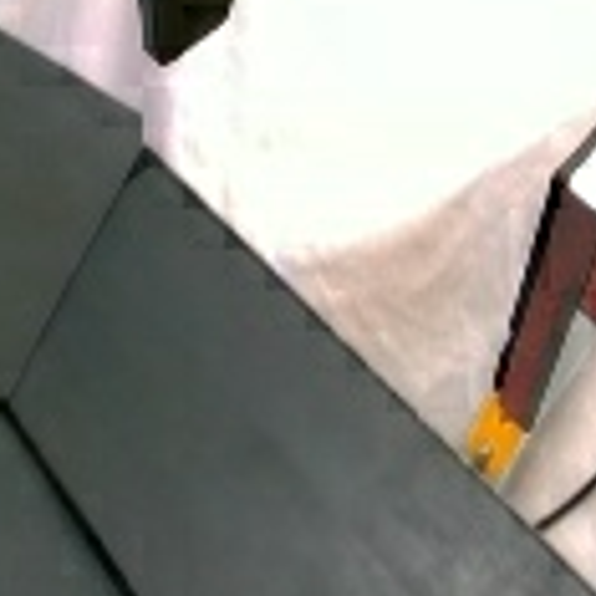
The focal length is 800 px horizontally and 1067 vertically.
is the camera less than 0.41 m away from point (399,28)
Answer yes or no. No
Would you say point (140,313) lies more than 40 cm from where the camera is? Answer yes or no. Yes
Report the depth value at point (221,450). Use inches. 20.6
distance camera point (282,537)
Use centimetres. 48.9
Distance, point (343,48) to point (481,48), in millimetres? 123
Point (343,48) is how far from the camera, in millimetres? 701
